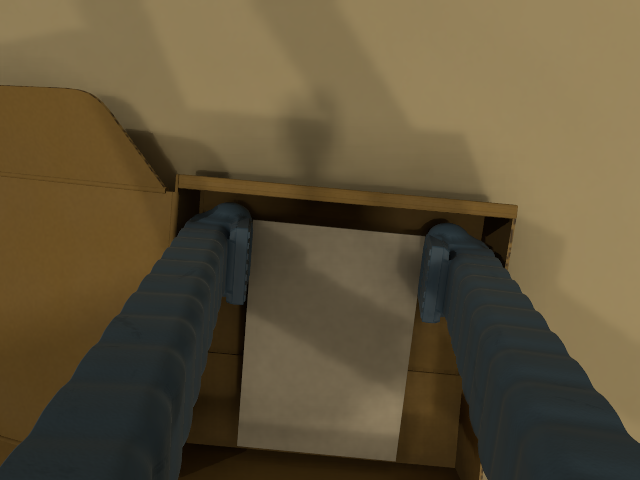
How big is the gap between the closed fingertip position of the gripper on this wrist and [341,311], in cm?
2.8

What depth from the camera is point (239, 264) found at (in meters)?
0.270

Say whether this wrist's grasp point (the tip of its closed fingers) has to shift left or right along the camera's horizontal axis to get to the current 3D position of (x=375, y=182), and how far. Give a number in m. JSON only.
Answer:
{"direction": "right", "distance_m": 0.023}

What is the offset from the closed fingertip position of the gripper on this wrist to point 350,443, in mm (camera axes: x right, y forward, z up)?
(9, 18, -104)

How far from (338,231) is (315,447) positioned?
0.124m

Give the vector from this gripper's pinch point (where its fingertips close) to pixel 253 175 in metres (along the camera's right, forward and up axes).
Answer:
(-0.046, 0.020, 0.047)

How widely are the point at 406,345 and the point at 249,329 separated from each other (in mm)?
85

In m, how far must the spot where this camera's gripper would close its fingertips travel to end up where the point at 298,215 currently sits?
0.037

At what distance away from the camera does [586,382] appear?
13.5 cm

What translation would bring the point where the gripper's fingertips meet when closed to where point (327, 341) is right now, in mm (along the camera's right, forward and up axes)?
(-4, 7, -45)

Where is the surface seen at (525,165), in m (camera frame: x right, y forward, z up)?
(0.115, 0.320, 0.042)

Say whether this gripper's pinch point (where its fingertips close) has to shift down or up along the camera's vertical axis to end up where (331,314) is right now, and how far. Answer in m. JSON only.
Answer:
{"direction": "down", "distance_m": 0.030}

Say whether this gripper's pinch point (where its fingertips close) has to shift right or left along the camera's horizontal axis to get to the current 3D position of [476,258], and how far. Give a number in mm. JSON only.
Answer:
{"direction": "right", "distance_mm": 62}

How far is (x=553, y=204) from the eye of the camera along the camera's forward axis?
12.68 inches

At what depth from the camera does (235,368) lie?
330 millimetres

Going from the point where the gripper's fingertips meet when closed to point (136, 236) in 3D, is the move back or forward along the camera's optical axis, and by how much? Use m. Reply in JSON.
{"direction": "back", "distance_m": 0.021}

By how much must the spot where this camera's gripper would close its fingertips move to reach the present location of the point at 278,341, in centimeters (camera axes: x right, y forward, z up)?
(-3.1, 0.7, -4.5)

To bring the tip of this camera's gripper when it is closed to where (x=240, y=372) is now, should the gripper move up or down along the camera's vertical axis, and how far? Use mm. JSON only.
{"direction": "down", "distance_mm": 66}

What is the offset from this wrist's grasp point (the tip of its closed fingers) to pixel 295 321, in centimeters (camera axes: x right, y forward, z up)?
(-2.2, 0.5, -3.3)

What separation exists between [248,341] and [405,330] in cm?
8.5
